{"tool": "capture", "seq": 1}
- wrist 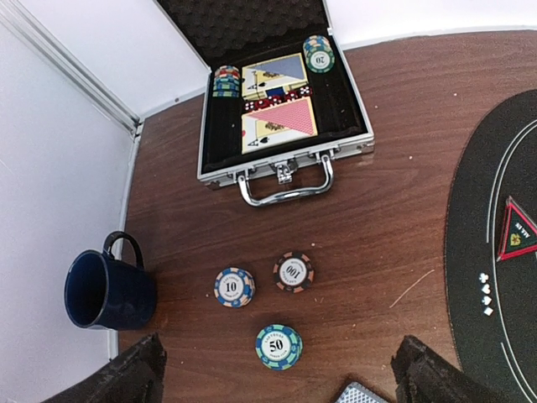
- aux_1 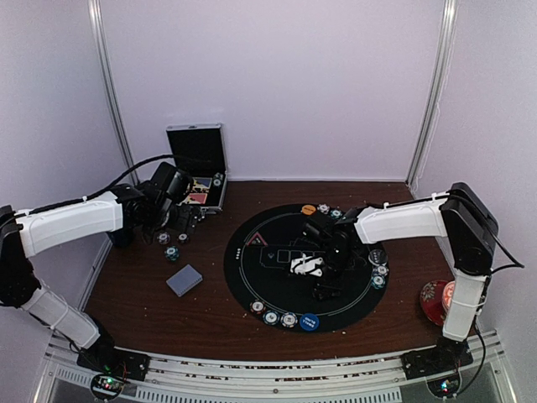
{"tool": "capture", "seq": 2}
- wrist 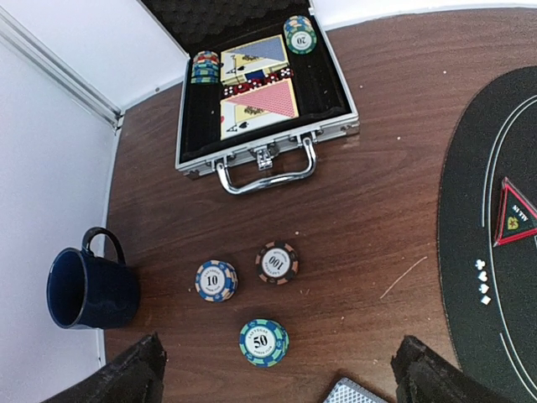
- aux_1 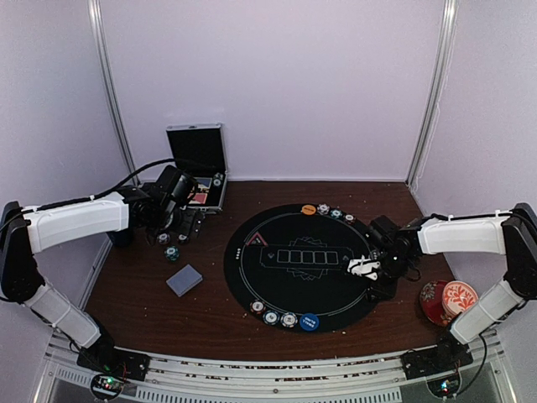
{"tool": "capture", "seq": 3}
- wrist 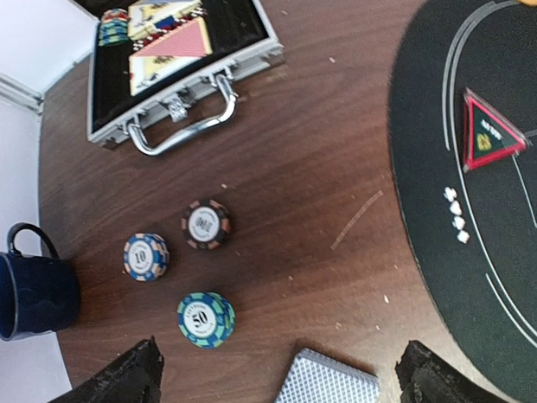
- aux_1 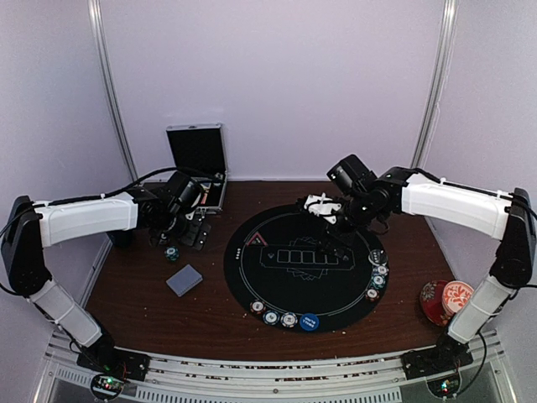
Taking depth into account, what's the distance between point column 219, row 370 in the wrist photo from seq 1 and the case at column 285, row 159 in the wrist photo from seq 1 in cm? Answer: Roughly 23.5 centimeters
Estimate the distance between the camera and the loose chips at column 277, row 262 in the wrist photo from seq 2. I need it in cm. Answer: Roughly 25.6 centimeters
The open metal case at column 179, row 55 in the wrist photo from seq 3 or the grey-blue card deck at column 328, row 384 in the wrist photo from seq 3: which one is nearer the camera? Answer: The grey-blue card deck
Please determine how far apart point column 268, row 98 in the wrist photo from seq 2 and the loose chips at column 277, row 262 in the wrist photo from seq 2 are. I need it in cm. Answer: Roughly 18.3 centimeters
